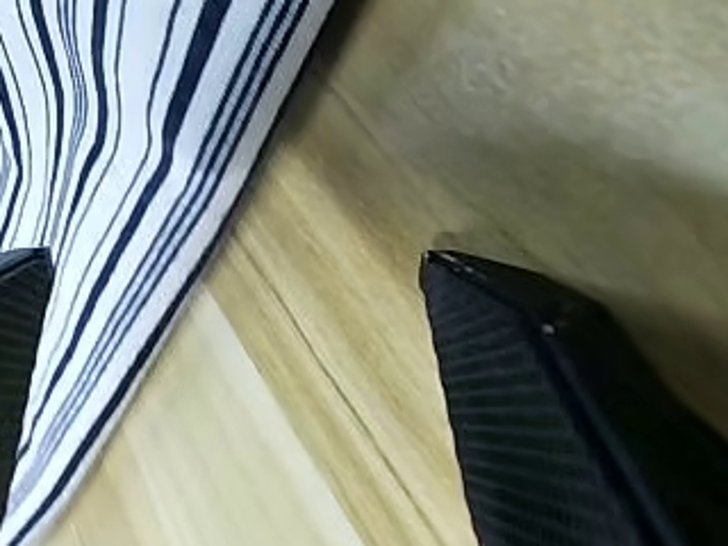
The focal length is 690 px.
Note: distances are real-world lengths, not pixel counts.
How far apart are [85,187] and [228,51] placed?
55mm

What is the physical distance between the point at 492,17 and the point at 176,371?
0.315 feet

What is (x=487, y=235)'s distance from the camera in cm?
9.5

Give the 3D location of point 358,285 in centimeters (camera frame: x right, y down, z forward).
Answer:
(-0.1, 0.2, 11.1)

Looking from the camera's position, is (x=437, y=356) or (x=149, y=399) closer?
(x=437, y=356)

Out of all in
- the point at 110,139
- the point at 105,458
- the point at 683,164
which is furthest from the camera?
the point at 105,458

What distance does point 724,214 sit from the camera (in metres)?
0.078

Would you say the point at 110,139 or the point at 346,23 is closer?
the point at 346,23

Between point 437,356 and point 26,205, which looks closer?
point 437,356

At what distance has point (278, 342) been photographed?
125 millimetres

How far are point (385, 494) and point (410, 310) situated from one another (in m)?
0.032

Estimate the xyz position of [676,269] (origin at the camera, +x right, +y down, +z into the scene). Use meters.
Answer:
(0.033, -0.001, 0.081)

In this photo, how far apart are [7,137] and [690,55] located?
0.511 ft

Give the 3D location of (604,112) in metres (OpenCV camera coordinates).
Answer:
(0.027, -0.019, 0.083)

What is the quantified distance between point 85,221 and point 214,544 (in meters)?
0.075

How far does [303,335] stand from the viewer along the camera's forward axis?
0.120 m

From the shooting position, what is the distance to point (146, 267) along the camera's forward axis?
13.7 centimetres

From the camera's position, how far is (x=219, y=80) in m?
0.110

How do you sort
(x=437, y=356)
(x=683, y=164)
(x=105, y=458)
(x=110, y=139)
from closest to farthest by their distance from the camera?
(x=683, y=164)
(x=437, y=356)
(x=110, y=139)
(x=105, y=458)

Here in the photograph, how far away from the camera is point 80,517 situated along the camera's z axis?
0.185 m

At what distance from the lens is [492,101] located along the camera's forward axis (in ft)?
0.300

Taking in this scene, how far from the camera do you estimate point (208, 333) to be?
0.445ft

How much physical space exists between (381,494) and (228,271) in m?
0.047
